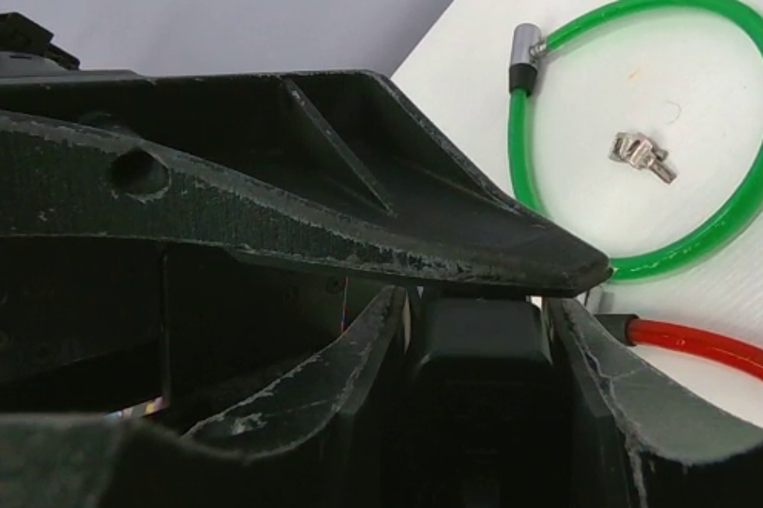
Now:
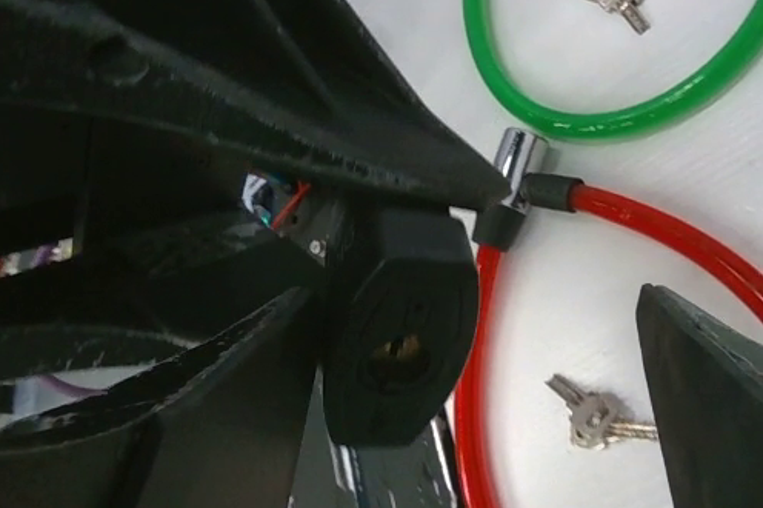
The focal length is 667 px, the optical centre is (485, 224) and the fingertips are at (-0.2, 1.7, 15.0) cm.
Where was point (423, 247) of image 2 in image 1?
[484, 341]
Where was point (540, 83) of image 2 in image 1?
[587, 237]
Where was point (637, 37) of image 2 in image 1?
[667, 186]
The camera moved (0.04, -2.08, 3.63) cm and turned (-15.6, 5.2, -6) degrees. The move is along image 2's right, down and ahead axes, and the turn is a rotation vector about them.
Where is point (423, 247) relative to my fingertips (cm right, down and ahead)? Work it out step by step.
Match in image 1: (484, 341)
Lens distortion: small
Without the rotation = (484, 341) rotated by (15.6, -5.2, 6) degrees = (421, 154)
Parallax in y = 154 - 247 = -93 px
Pixels from centre = 154 - 224 = -70 px
Depth = (focal length · move down - pixels from centre · move ahead) / parallax = (667 · (-2.08) - (-70) · 3.63) / (-93) = (-1387.36 - (-254.1)) / (-93) = -1133.26 / (-93) = 12.2 cm
Right of the camera = (x - centre x) · depth / focal length = (423 - 485) · 12.2 / 667 = -1.1 cm
Down from the camera = (y - centre y) · depth / focal length = (247 - 224) · 12.2 / 667 = 0.4 cm
From the fingertips = (right, down, depth) - fingertips = (-1.1, 0.4, 12.2) - (-0.2, 1.7, 15.0) = (-0.9, -1.3, -2.8) cm
Would the fingertips close on that exact spot? no
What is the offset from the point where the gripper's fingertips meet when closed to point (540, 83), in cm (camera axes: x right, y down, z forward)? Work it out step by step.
Match in image 1: (587, 237)
Lens distortion: small
Without the rotation = (587, 237) rotated by (15.6, -5.2, 6) degrees = (535, 61)
Parallax in y = 61 - 83 = -22 px
Pixels from centre = 61 - 224 = -163 px
Depth = (focal length · move down - pixels from centre · move ahead) / parallax = (667 · (-2.08) - (-163) · 3.63) / (-22) = (-1387.36 - (-591.69)) / (-22) = -795.67 / (-22) = 36.2 cm
Right of the camera = (x - centre x) · depth / focal length = (540 - 485) · 36.2 / 667 = 3.0 cm
Down from the camera = (y - centre y) · depth / focal length = (83 - 224) · 36.2 / 667 = -7.7 cm
From the fingertips = (right, down, depth) - fingertips = (3.0, -7.7, 36.2) - (-0.2, 1.7, 15.0) = (3.2, -9.4, 21.2) cm
Would the fingertips close on that exact spot? no
